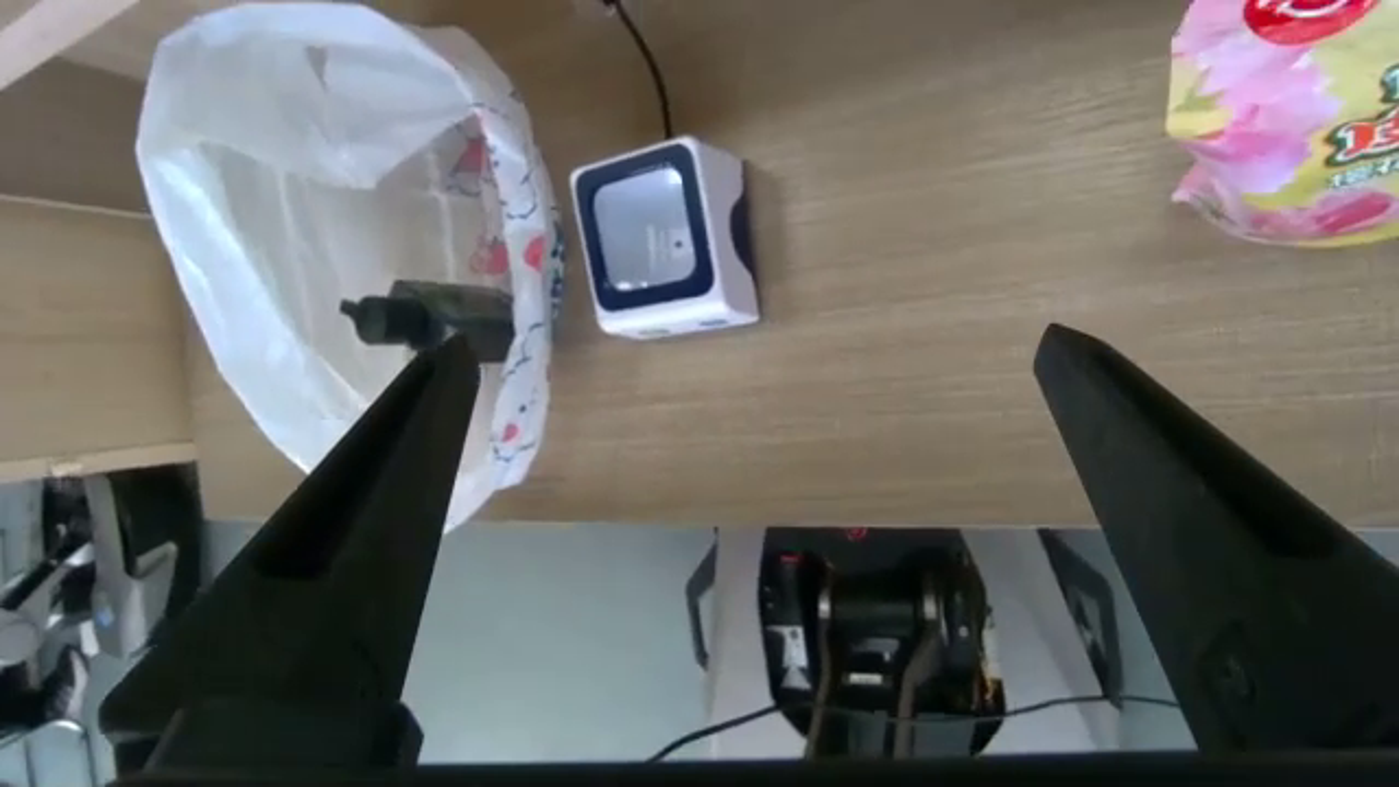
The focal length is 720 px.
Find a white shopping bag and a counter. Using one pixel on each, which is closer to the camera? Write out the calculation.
White shopping bag: at (307, 197), depth ≈ 53.5 cm
Counter: at (941, 394), depth ≈ 42.2 cm
Comparison: 42.2 < 53.5
Closer to the camera: counter
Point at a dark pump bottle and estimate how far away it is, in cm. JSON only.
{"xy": [438, 318], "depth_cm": 47.6}
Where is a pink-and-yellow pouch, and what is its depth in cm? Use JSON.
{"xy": [1292, 121], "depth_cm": 22.5}
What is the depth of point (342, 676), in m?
0.077
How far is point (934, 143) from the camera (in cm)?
41.7
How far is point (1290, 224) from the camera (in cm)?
28.7
